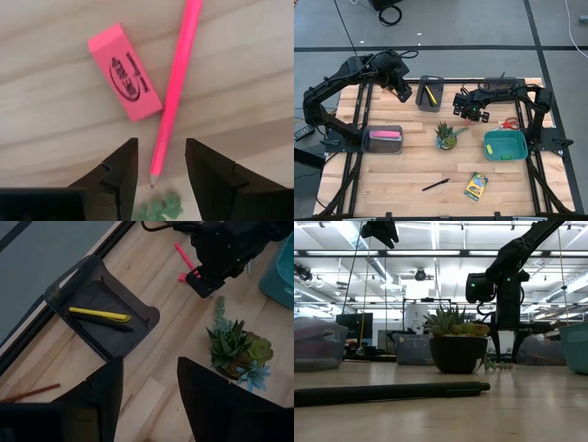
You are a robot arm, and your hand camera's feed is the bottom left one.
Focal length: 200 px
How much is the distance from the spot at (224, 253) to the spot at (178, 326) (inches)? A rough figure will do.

8 inches

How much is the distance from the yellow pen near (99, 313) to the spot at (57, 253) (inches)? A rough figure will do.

47 inches

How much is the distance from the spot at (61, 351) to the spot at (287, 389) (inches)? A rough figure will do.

20 inches

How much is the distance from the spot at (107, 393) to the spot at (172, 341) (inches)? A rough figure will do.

15 inches

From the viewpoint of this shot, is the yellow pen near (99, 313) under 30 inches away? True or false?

True

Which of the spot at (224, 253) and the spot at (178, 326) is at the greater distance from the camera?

The spot at (178, 326)

